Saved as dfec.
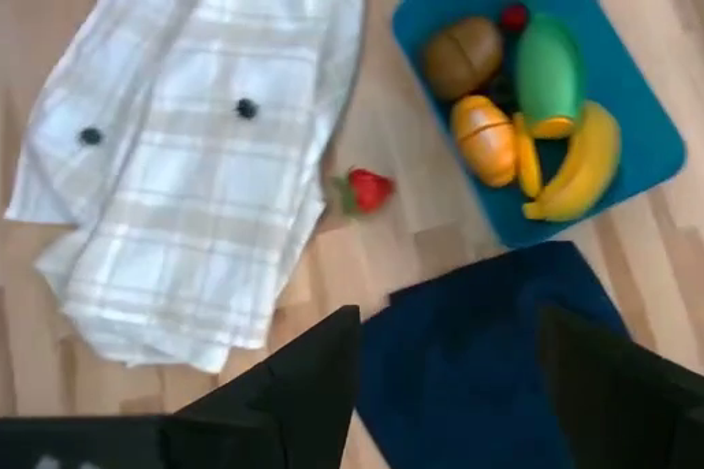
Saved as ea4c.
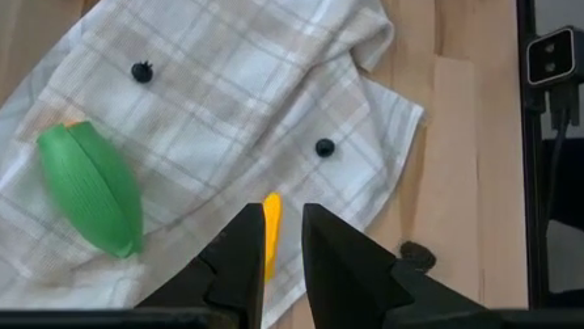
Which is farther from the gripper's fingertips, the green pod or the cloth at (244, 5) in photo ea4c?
the cloth

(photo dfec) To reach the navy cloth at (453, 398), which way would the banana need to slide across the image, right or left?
left

